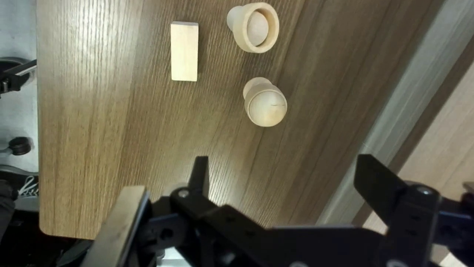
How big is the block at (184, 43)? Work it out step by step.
Actual size ≈ 6.3 cm
Endpoints: (184, 22), (184, 80)
Size in pixels = 80 − 22 = 58 px
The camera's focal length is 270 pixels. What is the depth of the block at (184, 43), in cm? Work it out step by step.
Distance from the camera = focal length × actual size ÷ size in pixels = 270 × 6.3 ÷ 58 = 29.3 cm
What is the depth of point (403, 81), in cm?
37.4
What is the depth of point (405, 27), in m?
0.342
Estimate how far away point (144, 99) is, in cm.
35.1
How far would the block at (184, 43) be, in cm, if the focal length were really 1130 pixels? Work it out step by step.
Distance from the camera = focal length × actual size ÷ size in pixels = 1130 × 6.3 ÷ 58 = 122.7 cm
